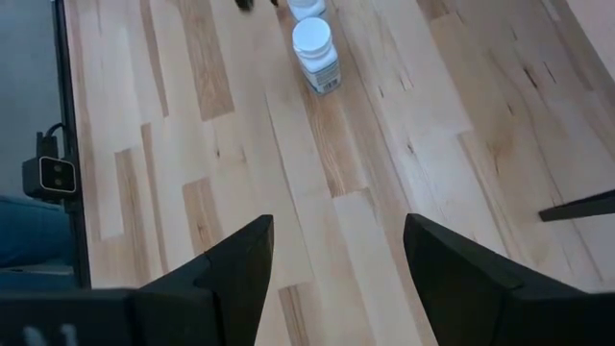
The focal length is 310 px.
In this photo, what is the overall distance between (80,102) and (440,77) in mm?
503

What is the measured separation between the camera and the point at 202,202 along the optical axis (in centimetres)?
38.8

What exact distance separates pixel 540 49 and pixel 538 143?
0.378ft

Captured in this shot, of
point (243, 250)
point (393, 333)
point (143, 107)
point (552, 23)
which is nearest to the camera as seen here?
point (243, 250)

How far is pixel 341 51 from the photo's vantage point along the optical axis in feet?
1.318

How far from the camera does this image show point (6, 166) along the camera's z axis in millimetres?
436

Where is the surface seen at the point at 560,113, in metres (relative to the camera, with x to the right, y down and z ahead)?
(0.276, -0.069, 0.339)

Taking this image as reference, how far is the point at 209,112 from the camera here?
1.358 ft

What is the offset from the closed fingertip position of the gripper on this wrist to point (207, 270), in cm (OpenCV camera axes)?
(-3.2, 0.1, -4.3)

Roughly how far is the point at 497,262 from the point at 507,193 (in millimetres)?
312

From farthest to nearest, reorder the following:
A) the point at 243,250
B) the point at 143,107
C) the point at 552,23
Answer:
1. the point at 143,107
2. the point at 552,23
3. the point at 243,250

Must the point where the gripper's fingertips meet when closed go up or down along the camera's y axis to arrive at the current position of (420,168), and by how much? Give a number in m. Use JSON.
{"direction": "up", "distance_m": 0.027}

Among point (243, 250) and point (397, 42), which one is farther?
point (397, 42)

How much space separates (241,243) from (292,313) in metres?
0.293

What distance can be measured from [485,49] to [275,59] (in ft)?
0.856

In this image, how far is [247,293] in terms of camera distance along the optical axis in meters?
0.076

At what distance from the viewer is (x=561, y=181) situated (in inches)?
12.78

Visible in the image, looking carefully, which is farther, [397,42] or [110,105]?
[110,105]

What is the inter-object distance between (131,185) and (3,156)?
0.209m

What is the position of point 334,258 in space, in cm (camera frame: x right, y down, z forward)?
(2.8, 9.1, 34.7)

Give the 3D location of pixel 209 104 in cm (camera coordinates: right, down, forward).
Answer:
(-13.4, -9.7, 41.7)

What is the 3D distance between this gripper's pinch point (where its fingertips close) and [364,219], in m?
0.249

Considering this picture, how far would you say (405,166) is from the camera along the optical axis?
0.356 meters

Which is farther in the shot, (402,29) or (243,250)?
(402,29)

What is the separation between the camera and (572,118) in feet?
1.102

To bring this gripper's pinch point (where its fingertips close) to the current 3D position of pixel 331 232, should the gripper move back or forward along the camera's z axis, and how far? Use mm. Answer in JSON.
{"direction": "forward", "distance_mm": 245}

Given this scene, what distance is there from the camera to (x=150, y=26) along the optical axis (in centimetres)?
46.4
